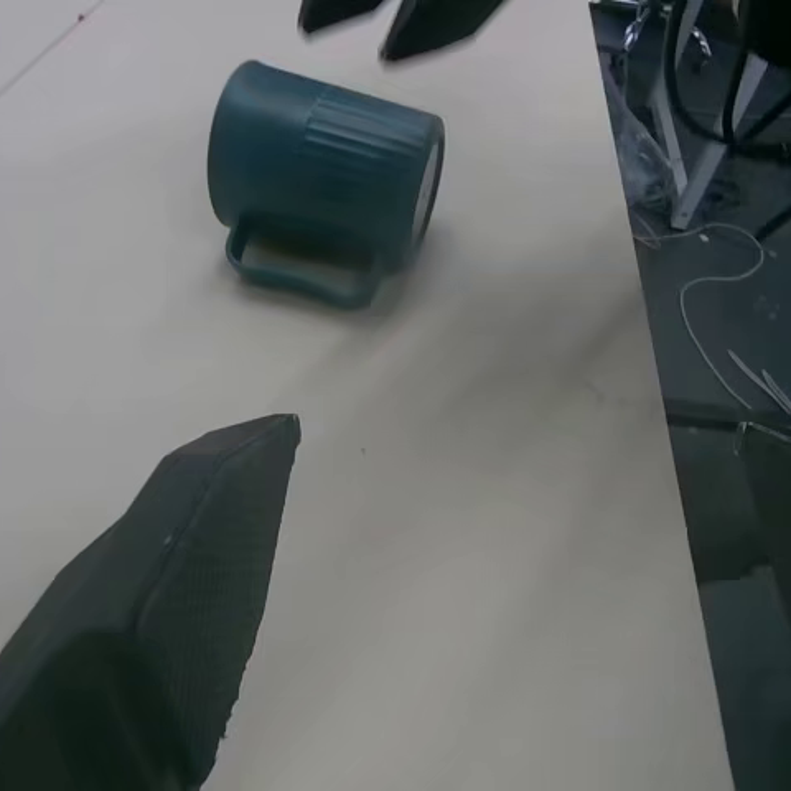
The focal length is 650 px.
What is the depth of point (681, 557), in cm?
23.8
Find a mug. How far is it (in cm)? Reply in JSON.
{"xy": [323, 159], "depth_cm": 25.1}
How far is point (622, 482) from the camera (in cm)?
25.7
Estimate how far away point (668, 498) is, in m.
0.255
